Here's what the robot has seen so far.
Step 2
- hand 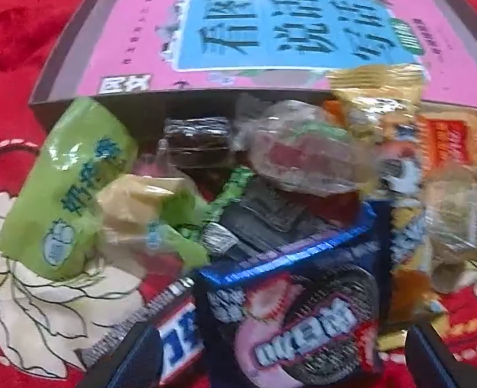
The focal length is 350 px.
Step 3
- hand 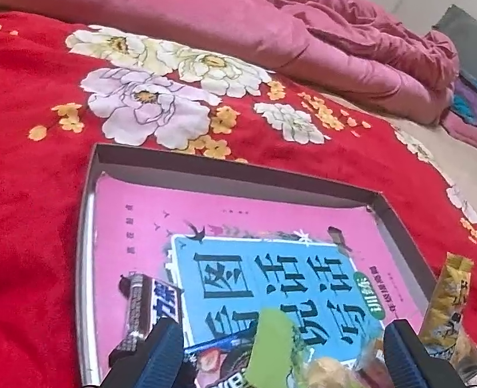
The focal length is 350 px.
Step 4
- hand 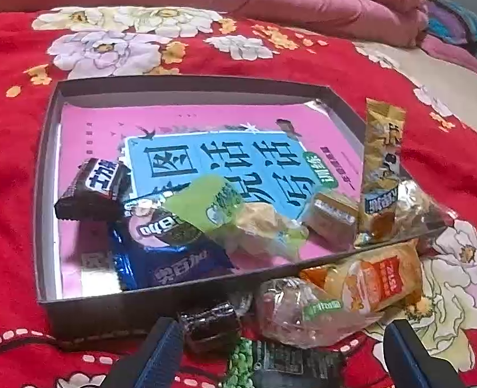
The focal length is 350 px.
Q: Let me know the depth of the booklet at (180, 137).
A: roughly 31.0 cm
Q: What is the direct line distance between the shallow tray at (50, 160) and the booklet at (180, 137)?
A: roughly 11.6 cm
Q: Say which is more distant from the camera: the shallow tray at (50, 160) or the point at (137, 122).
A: the point at (137, 122)
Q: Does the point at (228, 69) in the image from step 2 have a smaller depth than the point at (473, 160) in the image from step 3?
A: yes
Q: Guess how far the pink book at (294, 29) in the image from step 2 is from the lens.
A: roughly 22.7 cm
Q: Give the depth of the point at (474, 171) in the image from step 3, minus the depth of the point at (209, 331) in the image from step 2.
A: 79.1 cm
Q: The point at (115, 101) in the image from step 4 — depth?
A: roughly 32.0 cm
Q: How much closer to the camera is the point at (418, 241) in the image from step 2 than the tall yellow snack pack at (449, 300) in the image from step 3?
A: 8.9 cm
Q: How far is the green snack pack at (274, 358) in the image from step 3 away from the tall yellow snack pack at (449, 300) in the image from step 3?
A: roughly 13.3 cm
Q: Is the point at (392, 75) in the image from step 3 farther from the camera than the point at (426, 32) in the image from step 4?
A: no
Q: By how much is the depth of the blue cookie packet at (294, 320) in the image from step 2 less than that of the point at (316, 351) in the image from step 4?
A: 7.9 cm
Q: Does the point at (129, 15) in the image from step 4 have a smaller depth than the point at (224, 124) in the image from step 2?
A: no
